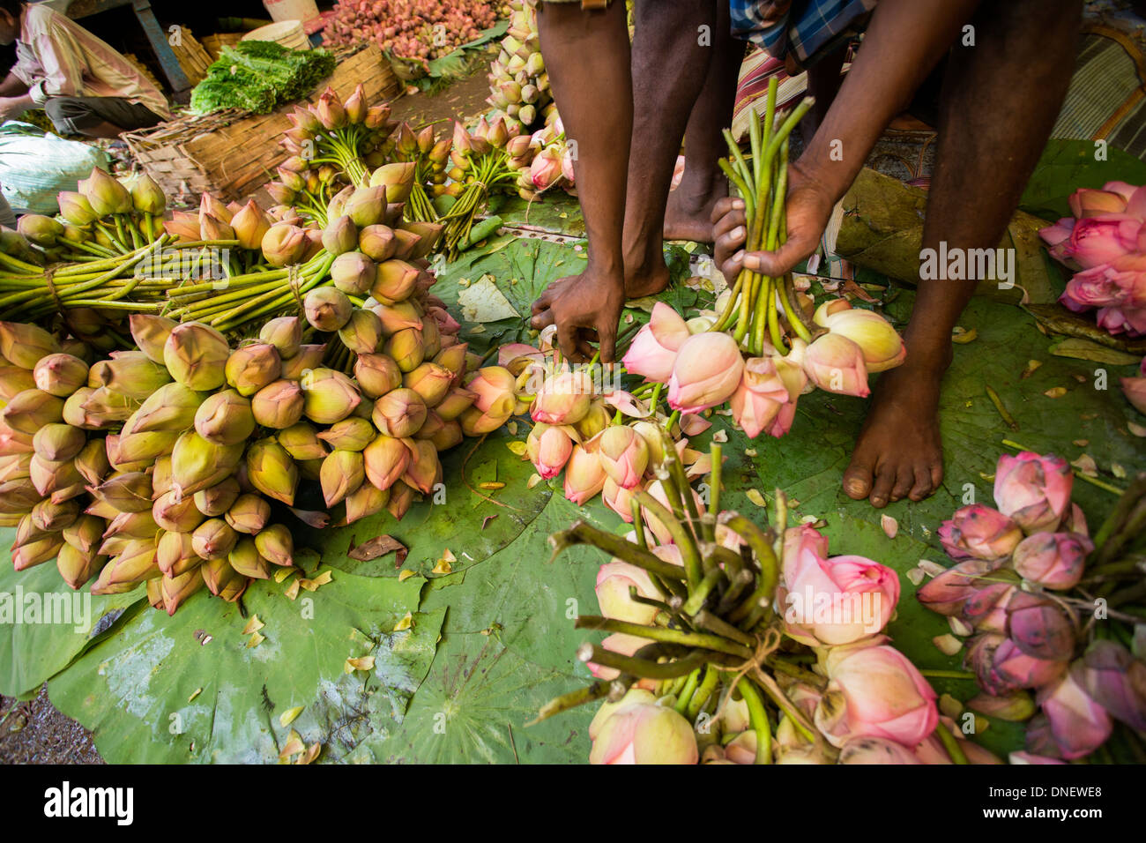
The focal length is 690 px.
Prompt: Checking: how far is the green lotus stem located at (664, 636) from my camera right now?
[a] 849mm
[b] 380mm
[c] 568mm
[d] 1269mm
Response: b

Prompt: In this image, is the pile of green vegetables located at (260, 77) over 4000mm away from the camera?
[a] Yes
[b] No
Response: b

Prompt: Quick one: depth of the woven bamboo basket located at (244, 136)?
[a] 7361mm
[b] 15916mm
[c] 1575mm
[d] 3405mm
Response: c

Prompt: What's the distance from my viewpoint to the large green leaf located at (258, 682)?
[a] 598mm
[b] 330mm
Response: a

